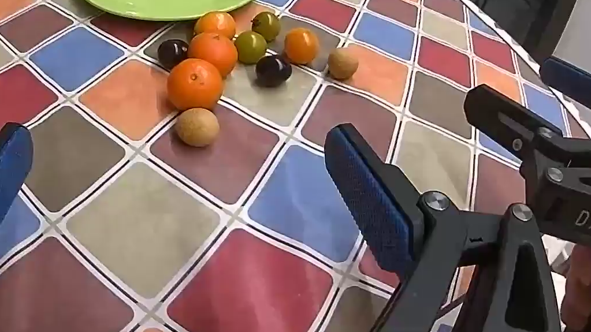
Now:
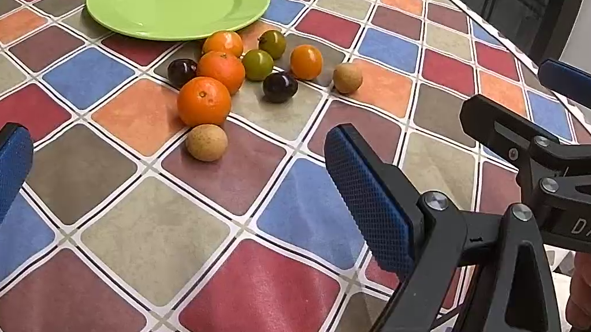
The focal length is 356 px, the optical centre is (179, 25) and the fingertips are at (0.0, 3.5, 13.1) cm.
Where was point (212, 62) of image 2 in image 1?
[204, 44]
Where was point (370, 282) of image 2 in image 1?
[364, 276]
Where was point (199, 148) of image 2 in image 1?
[190, 133]
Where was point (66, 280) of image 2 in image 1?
[52, 270]
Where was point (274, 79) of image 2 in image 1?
[267, 63]
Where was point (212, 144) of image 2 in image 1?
[203, 128]
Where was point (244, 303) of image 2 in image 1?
[234, 296]
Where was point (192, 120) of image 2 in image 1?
[182, 103]
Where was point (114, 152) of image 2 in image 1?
[102, 136]
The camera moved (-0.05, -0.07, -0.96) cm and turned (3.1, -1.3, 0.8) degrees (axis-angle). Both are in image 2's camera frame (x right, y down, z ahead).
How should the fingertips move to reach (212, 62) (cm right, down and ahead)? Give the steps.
In image 1: (204, 44)
Lens distortion: small
Without the rotation = (204, 44) rotated by (-3.1, 1.3, -0.8) degrees = (213, 63)
Parallax in x = 213 - 212 = 1 px, too small to triangulate
Depth ≈ 28.7 cm
Right of the camera = (x - centre x) * depth / focal length = (212 - 179) * 28.7 / 356 = 2.7 cm
Down from the camera = (y - centre y) * depth / focal length = (62 - 25) * 28.7 / 356 = 3.0 cm
Offset = (right, down, depth) - fingertips = (2.7, 3.0, 28.7) - (0.0, 3.5, 13.1) = (2.7, -0.5, 15.6) cm
Would closing now pinch that exact spot? no
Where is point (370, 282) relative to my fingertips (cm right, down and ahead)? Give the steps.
In image 1: (364, 276)
Lens distortion: too large to triangulate
Depth ≈ 14.3 cm
Right of the camera ≈ 11.1 cm
Down from the camera ≈ 14.9 cm
Offset = (right, down, depth) - fingertips = (11.1, 14.9, 14.3) - (0.0, 3.5, 13.1) = (11.1, 11.4, 1.2) cm
Would closing now pinch that exact spot? no
